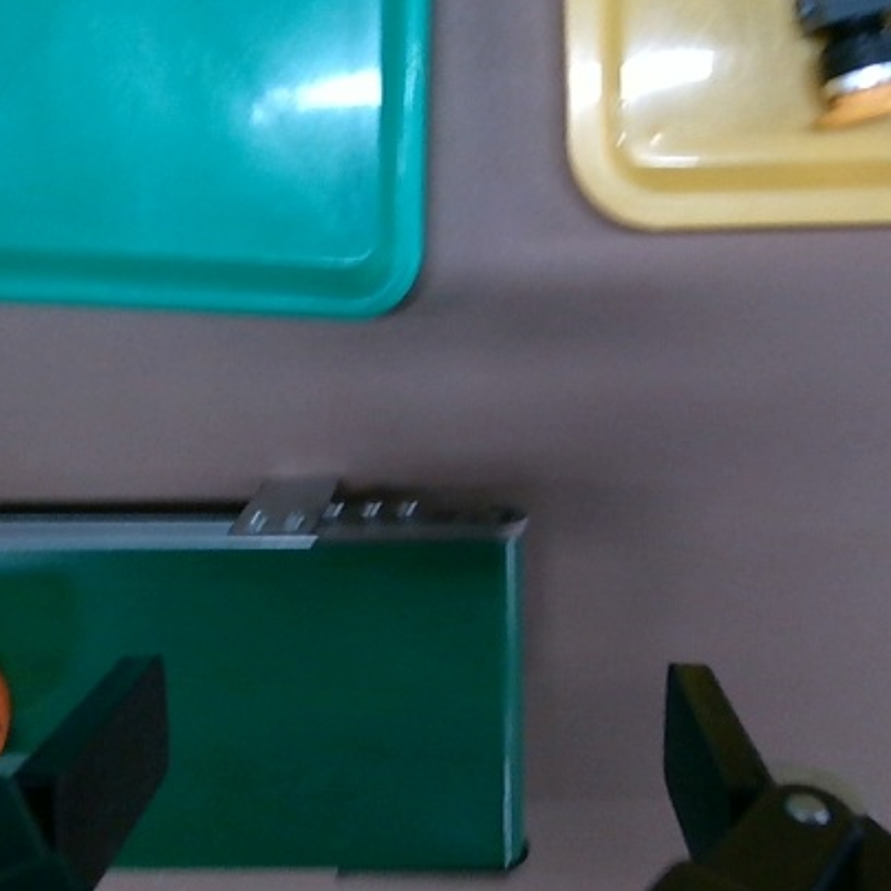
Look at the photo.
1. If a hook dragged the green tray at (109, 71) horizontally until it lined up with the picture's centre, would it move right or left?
right
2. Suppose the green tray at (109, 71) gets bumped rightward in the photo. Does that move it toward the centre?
yes
